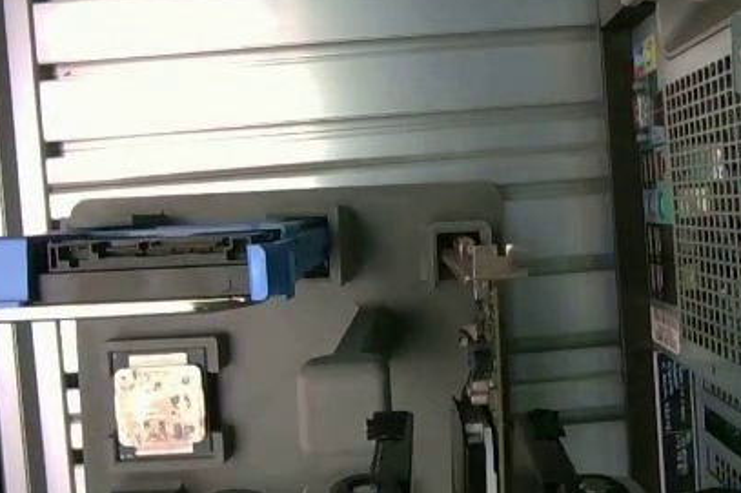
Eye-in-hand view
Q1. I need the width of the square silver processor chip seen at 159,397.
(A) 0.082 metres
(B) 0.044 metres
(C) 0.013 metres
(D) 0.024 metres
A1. (B)

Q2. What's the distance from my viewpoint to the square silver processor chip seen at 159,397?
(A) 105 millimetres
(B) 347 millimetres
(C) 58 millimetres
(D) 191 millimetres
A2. (B)

